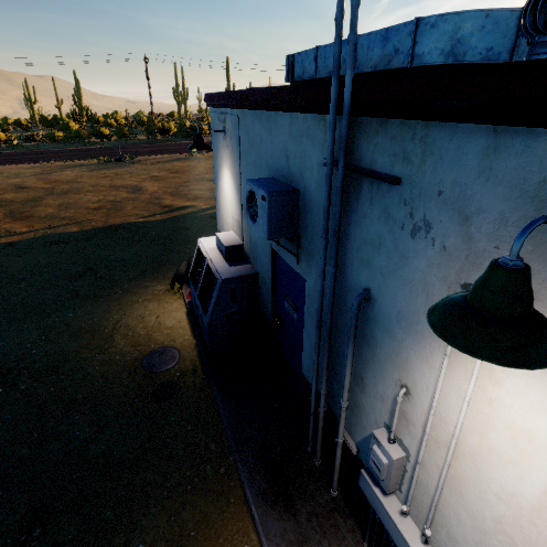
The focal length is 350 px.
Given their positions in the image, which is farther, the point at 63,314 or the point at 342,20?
the point at 63,314

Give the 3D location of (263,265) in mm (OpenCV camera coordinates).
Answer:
(-171, -142, 5613)

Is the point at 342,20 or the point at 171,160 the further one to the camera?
the point at 171,160

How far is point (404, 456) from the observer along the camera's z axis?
288 centimetres

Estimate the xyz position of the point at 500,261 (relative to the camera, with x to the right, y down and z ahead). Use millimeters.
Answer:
(807, -44, 1276)

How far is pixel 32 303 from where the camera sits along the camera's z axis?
27.9 ft

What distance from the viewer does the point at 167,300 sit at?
8.24 m

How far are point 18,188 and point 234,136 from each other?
19.2 m

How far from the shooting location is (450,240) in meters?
2.12

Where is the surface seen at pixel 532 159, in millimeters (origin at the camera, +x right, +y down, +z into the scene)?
(1177, -523, 1620)

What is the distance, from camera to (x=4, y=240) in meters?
12.4

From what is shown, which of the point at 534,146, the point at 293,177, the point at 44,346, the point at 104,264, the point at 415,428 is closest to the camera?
the point at 534,146

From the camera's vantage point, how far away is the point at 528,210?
65.9 inches

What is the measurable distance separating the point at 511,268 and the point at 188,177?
21672 mm

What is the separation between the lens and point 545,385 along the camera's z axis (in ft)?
5.75

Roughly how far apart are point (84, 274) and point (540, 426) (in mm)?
10397

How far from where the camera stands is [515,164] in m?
1.69

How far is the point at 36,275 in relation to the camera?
9748 millimetres

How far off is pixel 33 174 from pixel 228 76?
4609 centimetres

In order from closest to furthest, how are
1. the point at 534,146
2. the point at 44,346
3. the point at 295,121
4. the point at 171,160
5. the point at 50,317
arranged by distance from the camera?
the point at 534,146, the point at 295,121, the point at 44,346, the point at 50,317, the point at 171,160

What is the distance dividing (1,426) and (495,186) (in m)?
6.78

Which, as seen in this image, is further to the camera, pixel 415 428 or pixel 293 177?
pixel 293 177

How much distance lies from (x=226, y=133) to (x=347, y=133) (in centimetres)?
420
